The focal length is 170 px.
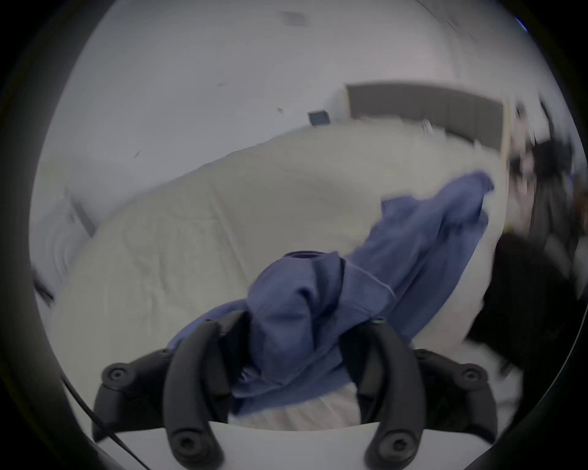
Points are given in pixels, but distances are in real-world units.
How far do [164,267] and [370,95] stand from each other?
1450 mm

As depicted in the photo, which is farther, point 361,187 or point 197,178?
point 197,178

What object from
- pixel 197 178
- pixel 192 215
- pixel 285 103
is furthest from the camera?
pixel 285 103

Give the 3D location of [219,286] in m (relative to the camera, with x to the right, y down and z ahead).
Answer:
(-0.093, 0.064, 0.198)

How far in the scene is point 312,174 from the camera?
406 mm

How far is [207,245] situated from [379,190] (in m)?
0.336

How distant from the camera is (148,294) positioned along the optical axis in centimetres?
19.1

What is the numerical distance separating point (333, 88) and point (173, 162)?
130.3cm

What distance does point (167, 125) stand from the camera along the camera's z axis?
0.716 m

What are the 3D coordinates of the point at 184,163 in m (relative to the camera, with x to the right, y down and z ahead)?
(-0.692, -0.456, 0.891)

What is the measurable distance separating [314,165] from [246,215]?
262 mm

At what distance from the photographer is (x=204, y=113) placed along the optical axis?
0.793 metres

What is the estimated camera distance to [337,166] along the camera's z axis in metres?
0.430

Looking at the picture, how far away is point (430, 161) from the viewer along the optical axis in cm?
43.2

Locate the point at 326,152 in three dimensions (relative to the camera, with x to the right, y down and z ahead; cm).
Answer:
(10.9, -27.9, 53.7)

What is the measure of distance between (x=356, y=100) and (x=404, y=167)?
3.520 feet

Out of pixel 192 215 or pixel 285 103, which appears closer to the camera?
pixel 192 215

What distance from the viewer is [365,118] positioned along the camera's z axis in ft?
3.252

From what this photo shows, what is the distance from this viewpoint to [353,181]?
1.160 ft

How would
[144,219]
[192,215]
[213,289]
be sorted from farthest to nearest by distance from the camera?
1. [144,219]
2. [192,215]
3. [213,289]

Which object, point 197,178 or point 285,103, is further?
point 285,103

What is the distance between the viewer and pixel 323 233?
0.248 meters

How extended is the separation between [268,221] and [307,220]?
0.064m
